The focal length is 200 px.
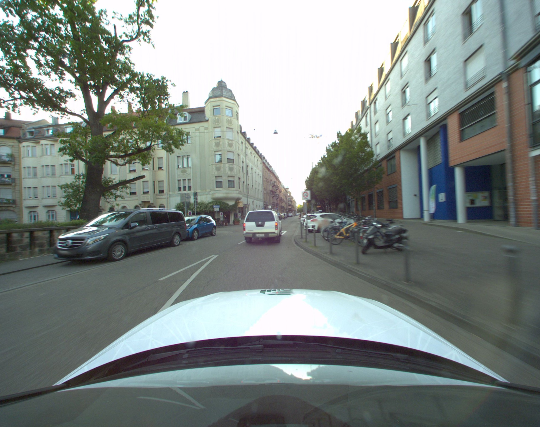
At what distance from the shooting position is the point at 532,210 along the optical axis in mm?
8398

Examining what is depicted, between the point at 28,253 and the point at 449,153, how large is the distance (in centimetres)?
2221

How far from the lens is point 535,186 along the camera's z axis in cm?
837

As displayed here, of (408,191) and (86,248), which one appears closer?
(86,248)

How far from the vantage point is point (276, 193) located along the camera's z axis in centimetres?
7975

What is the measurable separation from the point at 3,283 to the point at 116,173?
34664 mm

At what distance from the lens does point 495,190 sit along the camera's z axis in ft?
43.8

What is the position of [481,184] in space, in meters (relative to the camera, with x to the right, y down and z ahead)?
(13.97, -1.82, 13.56)

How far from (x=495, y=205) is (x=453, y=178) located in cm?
299

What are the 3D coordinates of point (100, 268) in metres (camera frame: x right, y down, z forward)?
(-5.31, 1.70, 6.19)

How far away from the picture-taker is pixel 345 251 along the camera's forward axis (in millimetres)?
7132

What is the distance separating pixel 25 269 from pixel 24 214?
46657 millimetres

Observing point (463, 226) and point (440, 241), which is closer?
point (440, 241)

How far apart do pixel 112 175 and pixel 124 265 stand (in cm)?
3493

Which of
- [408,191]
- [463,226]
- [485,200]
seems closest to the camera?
[463,226]

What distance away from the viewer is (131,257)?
7.64m

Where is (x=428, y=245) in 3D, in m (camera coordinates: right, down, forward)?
(5.41, 1.13, 7.06)

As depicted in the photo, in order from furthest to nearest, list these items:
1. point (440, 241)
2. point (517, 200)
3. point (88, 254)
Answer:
point (517, 200) > point (440, 241) > point (88, 254)

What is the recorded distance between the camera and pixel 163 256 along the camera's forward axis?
7.71m

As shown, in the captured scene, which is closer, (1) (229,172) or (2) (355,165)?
(2) (355,165)

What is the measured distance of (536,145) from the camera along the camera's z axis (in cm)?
791

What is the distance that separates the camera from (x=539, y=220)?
326 inches

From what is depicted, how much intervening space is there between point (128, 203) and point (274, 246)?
3288 centimetres
